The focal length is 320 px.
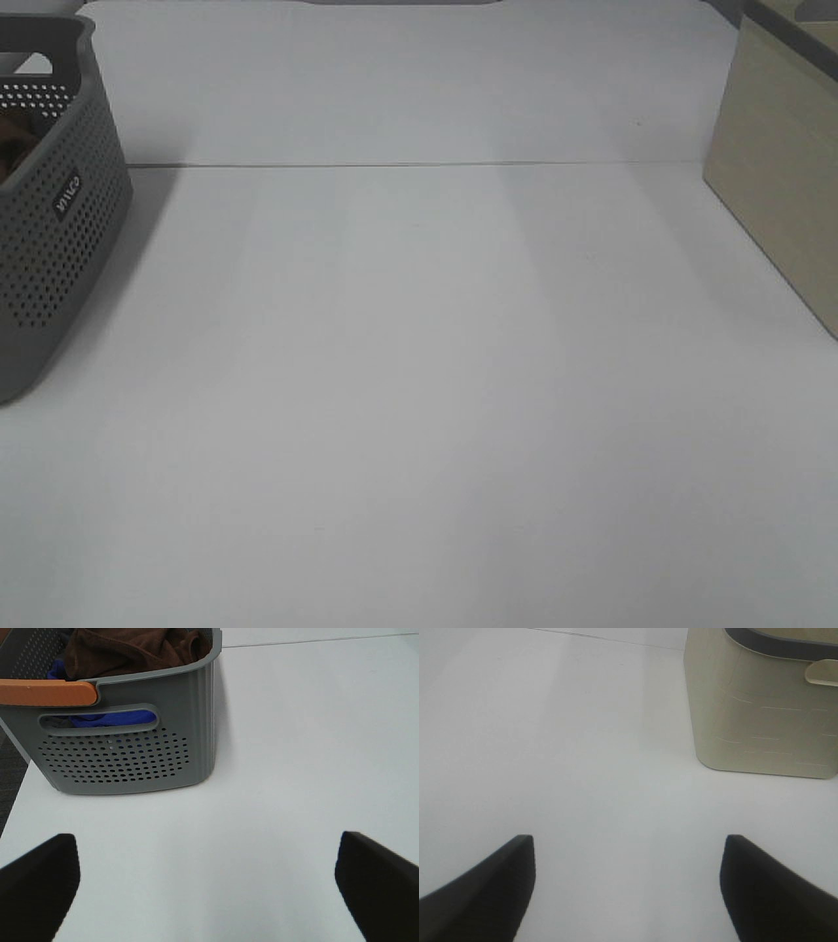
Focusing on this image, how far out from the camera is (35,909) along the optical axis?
3.62 inches

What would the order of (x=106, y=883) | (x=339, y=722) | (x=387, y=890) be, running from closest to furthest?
1. (x=387, y=890)
2. (x=106, y=883)
3. (x=339, y=722)

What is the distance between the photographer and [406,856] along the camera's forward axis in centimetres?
36.4

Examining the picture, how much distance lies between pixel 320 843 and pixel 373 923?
29.5cm

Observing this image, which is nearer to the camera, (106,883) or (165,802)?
(106,883)

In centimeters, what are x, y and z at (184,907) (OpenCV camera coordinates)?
(-2.4, 14.3, 34.0)

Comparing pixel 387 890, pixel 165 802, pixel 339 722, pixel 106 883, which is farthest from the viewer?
pixel 339 722

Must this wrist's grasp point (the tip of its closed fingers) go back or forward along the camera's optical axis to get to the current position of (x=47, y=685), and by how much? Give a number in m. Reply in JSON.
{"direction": "forward", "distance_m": 0.167}

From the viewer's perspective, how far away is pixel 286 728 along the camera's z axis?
51.4 cm

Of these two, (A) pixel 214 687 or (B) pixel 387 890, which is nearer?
(B) pixel 387 890

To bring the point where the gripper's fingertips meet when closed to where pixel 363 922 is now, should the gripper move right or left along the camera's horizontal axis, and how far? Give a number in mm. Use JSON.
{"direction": "right", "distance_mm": 50}

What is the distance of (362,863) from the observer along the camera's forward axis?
10.4 centimetres

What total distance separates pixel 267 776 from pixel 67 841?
1.197 feet

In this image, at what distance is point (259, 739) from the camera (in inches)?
19.71

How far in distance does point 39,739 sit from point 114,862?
161 mm

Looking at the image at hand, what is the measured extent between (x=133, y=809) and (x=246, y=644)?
0.452m

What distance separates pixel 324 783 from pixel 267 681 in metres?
0.251

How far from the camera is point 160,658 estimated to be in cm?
46.5

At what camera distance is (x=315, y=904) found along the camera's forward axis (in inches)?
13.19

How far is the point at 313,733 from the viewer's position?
503 mm

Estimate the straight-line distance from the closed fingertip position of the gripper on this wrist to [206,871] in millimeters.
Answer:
258

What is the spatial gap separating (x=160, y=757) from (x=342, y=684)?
384 mm

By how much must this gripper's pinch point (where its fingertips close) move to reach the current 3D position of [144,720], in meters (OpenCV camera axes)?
(-0.067, -0.085, 0.221)

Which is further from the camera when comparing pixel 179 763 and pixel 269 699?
pixel 269 699

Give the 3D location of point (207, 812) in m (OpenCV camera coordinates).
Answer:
(-0.001, 0.054, 0.416)

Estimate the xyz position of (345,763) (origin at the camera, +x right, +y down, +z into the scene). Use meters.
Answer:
(0.194, -0.010, 0.460)

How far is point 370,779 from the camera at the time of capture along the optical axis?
17.29 inches
